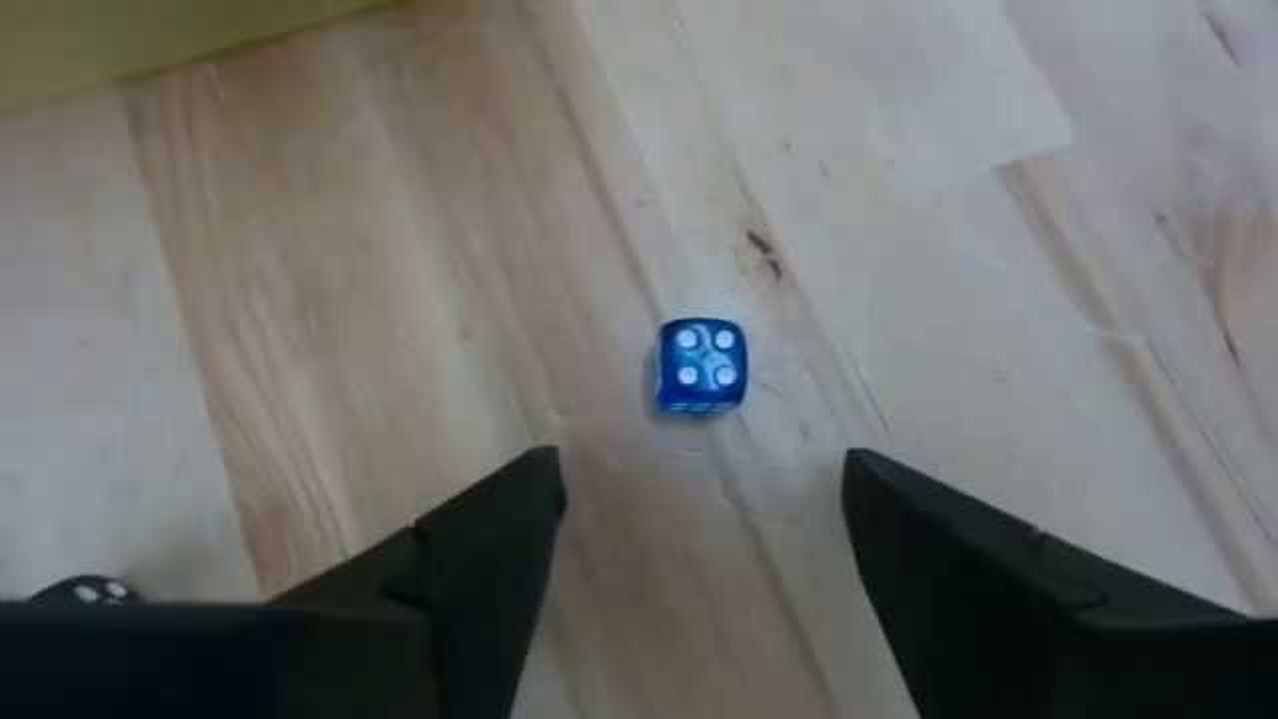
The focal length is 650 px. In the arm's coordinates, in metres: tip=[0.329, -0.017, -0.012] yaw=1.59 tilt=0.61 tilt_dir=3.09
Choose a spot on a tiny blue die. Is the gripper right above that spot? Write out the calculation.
Tiny blue die: at (701, 368)
Going straight down, the gripper lands at: (700, 474)
Error right in the image ≈ -0.002 m
Error up in the image ≈ 0.016 m
Image right, in the arm's axes = (cos(yaw), sin(yaw)) = (cos(1.59), sin(1.59)) = (-0.019, 1.000)
Image up, in the arm's axes = (-sin(yaw), cos(yaw)) = (-1.000, -0.019)
Move = error right × image right + error up × image up = -0.002 × (-0.019, 1.000) + 0.016 × (-1.000, -0.019) = (-0.016, -0.002) m
Target = tip + move = (0.329, -0.017) + (-0.016, -0.002) = (0.313, -0.019) m
Distance to move = √((-0.016)² + (-0.002)²) = 0.016 m
Lined up (within 0.02 m)? 0.016 < 0.02, so yes
